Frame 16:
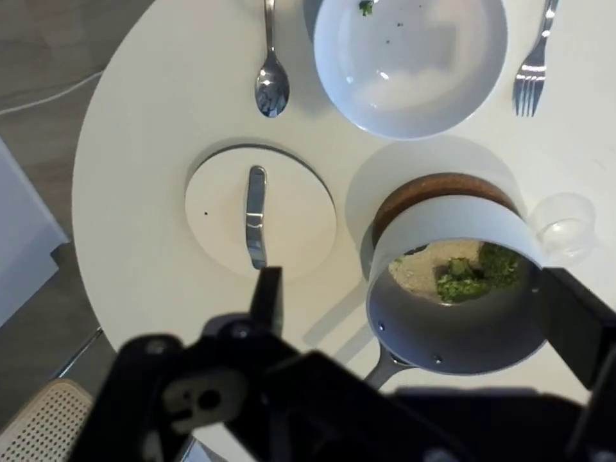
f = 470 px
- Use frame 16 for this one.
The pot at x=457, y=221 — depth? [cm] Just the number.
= 48.0
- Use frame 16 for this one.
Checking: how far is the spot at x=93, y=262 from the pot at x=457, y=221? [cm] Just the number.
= 54.1
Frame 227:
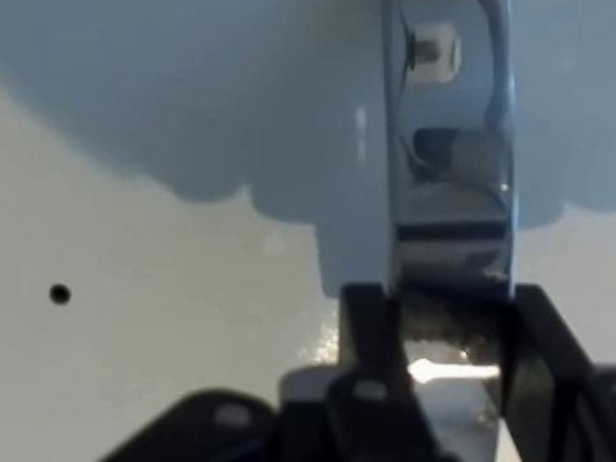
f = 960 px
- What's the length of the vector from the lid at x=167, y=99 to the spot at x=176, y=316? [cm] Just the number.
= 4.6
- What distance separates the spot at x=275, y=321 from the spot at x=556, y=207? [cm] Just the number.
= 6.1
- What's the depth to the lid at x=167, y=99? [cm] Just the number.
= 17.9
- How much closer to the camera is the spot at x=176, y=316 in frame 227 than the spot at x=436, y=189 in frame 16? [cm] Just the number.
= 35.0
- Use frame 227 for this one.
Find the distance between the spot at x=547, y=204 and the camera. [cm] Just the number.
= 19.0
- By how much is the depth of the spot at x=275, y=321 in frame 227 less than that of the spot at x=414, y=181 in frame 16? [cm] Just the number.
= 36.3
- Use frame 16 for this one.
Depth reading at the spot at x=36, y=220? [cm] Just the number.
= 159.1
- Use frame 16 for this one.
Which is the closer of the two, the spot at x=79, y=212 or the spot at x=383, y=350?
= spot at x=383, y=350
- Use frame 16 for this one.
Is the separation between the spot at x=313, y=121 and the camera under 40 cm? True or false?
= False.
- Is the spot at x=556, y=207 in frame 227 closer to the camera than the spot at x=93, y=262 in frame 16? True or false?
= True.
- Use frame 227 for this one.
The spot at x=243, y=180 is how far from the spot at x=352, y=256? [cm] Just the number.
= 2.7
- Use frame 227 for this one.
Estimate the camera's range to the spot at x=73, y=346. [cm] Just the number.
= 19.7
